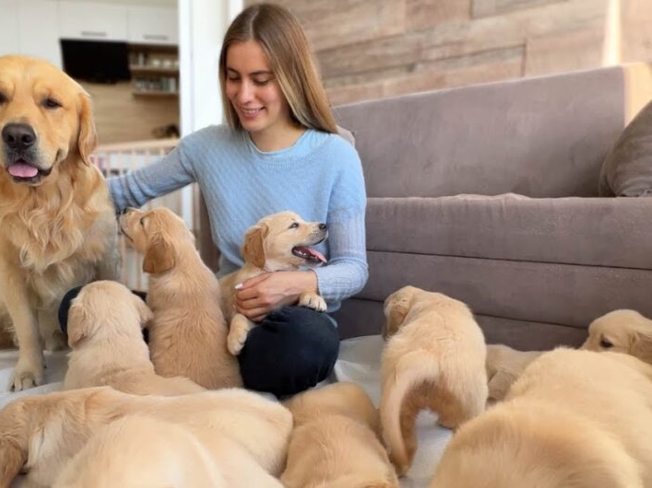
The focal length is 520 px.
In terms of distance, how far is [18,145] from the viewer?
1416mm

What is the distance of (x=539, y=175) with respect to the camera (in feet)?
7.23

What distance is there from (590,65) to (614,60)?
106 mm

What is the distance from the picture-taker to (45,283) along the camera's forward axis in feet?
5.23

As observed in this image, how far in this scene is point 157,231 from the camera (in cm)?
147

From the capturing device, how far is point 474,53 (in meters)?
3.05

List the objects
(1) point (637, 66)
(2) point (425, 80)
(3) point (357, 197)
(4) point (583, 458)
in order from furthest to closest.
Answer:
(2) point (425, 80) > (1) point (637, 66) > (3) point (357, 197) > (4) point (583, 458)

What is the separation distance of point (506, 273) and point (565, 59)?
1704 millimetres

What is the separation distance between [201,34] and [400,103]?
202cm

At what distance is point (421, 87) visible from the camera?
10.8 ft

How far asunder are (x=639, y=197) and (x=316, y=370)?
1.03m

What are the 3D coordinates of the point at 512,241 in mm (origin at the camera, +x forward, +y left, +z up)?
(1576, -557, 7)

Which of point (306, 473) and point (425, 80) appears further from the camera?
point (425, 80)

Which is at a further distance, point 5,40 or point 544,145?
point 5,40

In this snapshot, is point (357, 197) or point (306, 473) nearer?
point (306, 473)

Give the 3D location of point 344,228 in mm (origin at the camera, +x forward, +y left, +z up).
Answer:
(1602, -56, 46)

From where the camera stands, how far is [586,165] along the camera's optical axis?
210 centimetres

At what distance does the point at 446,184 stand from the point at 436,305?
1222 mm

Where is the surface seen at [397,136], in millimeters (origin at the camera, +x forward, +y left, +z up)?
(2571, -347, 526)

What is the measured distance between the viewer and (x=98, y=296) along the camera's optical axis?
4.27 ft

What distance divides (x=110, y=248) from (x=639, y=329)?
1.50 metres

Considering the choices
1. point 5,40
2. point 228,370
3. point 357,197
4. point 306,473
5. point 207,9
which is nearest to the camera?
point 306,473

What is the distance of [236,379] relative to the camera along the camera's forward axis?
136 cm
